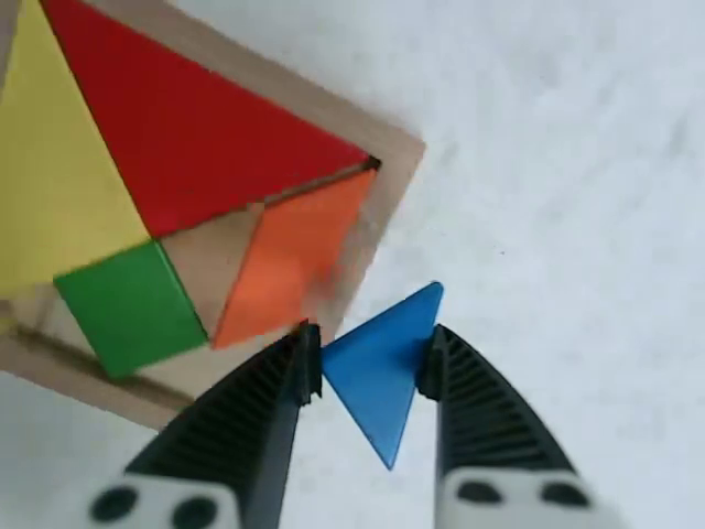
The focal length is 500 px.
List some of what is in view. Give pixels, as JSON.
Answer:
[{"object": "blue triangle", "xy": [379, 363]}]

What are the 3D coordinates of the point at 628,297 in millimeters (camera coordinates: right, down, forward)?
(100, 14, 178)

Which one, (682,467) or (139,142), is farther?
(682,467)

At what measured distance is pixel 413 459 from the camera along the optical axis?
193 millimetres

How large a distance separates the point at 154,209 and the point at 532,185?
122 mm

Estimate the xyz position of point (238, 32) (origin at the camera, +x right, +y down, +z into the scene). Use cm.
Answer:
(-3.1, -6.6, 14.7)

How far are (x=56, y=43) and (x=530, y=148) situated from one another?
0.14 m

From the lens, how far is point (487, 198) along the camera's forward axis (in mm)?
166

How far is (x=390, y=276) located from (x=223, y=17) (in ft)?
0.31

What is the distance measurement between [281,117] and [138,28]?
1.85 inches

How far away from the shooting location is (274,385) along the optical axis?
105 millimetres

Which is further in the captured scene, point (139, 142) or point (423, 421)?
point (423, 421)

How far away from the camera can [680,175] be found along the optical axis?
0.17 meters

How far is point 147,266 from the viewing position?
16.2cm

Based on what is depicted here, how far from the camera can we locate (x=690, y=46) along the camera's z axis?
0.15m

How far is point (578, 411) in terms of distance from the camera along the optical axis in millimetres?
190

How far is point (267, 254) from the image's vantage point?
16.2cm
